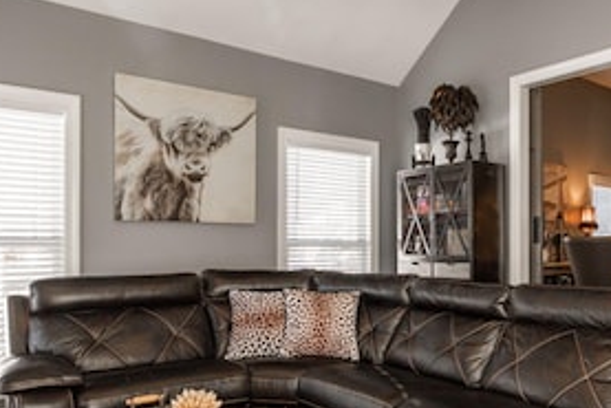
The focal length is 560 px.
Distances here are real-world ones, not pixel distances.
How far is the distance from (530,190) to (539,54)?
1066 mm

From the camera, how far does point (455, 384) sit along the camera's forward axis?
2638mm

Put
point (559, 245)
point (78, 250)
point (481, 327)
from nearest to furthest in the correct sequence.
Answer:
point (481, 327)
point (78, 250)
point (559, 245)

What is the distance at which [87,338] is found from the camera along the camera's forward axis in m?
3.49

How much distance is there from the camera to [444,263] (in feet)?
15.3

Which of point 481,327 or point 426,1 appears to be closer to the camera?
point 481,327

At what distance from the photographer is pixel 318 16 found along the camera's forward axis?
4.87 metres

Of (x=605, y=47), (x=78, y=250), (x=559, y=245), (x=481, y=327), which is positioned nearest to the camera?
(x=481, y=327)

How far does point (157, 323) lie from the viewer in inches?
145

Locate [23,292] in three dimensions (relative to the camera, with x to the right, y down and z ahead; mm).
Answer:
(-1804, 618, 4206)

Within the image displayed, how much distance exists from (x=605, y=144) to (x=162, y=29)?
194 inches

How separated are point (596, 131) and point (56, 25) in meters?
5.39

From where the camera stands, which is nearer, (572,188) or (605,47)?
(605,47)

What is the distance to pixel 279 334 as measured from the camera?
360 centimetres

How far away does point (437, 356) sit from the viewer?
9.33ft

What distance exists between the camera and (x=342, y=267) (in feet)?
17.8

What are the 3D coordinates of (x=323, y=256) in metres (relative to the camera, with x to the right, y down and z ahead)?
(0.22, 0.51, 5.32)

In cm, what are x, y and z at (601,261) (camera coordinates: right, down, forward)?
(225, 43, 386)

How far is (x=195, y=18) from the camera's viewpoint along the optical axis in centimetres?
467

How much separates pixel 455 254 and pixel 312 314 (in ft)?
4.93

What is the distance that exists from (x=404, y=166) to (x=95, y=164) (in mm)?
2733

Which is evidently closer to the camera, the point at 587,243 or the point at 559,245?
the point at 587,243

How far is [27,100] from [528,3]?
3.64 metres
